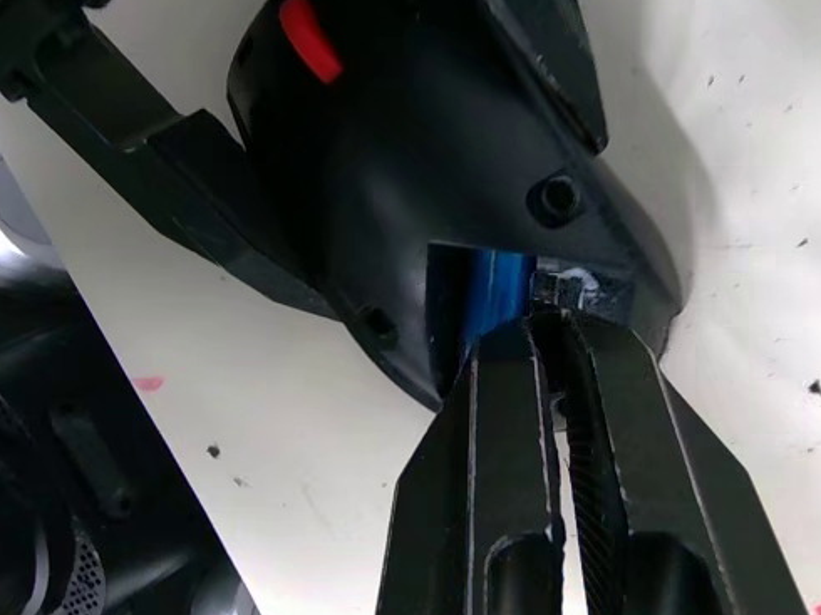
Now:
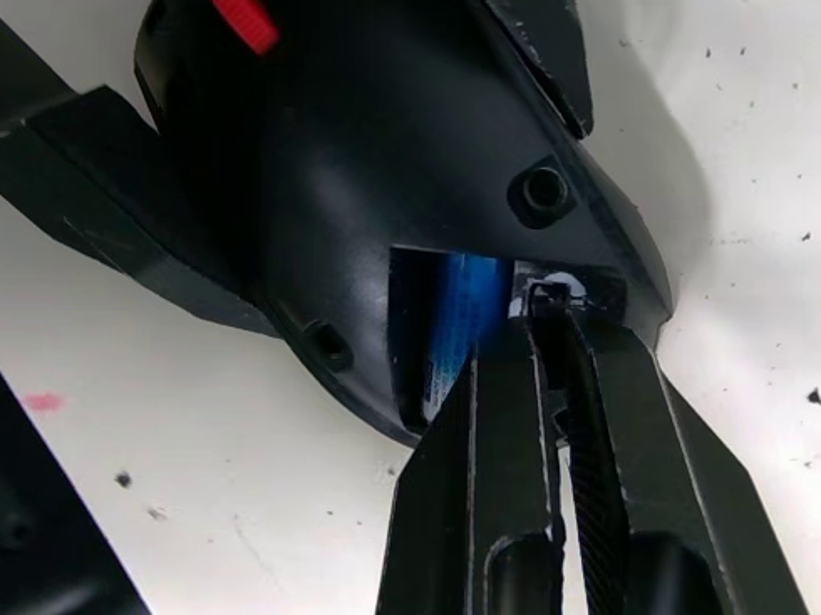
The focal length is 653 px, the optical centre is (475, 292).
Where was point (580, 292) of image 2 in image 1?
[593, 285]
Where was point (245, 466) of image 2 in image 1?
[314, 441]
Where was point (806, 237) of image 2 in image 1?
[803, 242]
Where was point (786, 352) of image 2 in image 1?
[788, 346]
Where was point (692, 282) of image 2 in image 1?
[701, 281]
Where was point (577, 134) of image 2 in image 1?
[594, 149]
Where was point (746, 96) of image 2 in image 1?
[745, 118]
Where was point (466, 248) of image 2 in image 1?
[493, 245]
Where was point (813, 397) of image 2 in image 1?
[814, 389]
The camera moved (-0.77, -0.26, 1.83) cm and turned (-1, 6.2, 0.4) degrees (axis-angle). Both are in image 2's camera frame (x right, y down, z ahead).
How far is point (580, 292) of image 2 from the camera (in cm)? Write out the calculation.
Same point in image 1: (593, 285)
Lens distortion: small
Corrected for the turn = (593, 285) rotated by (1, -6.2, -0.4) degrees = (521, 273)
Parallax in x = 521 - 580 = -59 px
Pixels from centre = 521 - 475 = 46 px
Depth = (focal length * move right - pixels from centre * move ahead) / parallax = (653 * (-0.77) - 46 * 1.83) / (-59) = (-502.81 - 84.18) / (-59) = -586.99 / (-59) = 9.9 cm
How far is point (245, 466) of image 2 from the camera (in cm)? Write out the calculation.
Same point in image 1: (314, 441)
Lens distortion: small
Corrected for the turn = (314, 441) rotated by (1, -6.2, -0.4) degrees = (239, 435)
Parallax in y = 435 - 466 = -31 px
Pixels from centre = 435 - 292 = 143 px
Depth = (focal length * move down - pixels from centre * move ahead) / parallax = (653 * (-0.26) - 143 * 1.83) / (-31) = (-169.78 - 261.69) / (-31) = -431.47 / (-31) = 13.9 cm
